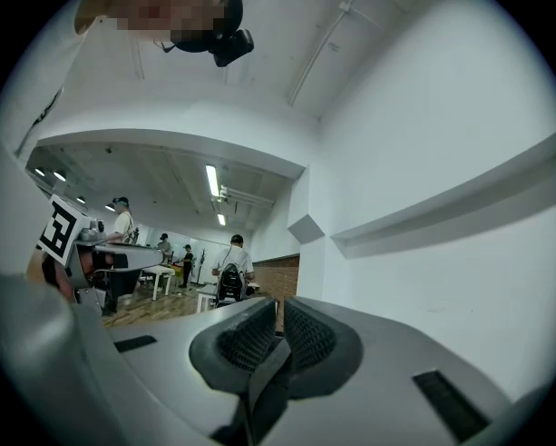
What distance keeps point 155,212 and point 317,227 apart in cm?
616.7

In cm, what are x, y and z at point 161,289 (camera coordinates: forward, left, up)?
(337.5, 376.3, -212.3)

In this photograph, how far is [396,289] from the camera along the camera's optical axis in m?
0.520

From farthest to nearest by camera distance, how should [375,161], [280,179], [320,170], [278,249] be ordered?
[280,179]
[278,249]
[320,170]
[375,161]

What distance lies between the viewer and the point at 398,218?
55.8cm

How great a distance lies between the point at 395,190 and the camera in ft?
1.756

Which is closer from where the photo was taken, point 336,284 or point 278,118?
point 336,284

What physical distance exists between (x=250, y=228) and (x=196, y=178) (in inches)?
111.75

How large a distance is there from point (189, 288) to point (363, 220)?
5.984 m

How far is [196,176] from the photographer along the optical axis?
310.0 cm

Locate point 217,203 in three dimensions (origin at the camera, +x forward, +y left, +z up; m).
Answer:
(3.758, 1.752, 0.556)

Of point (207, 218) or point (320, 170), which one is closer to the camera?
point (320, 170)

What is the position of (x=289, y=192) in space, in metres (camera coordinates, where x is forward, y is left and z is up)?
(2.284, -0.199, 0.522)

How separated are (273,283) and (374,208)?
2.187 metres

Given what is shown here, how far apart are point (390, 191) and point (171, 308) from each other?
429.9 cm

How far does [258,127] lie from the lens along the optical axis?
1.225 meters

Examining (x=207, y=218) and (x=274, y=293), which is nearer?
(x=274, y=293)

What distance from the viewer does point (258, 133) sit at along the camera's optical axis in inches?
47.38

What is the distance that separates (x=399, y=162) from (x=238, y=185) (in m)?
3.291

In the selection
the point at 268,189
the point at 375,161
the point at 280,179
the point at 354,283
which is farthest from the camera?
the point at 268,189

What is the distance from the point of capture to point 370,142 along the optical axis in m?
0.722

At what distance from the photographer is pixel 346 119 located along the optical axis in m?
0.995

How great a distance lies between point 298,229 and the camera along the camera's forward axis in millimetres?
1191
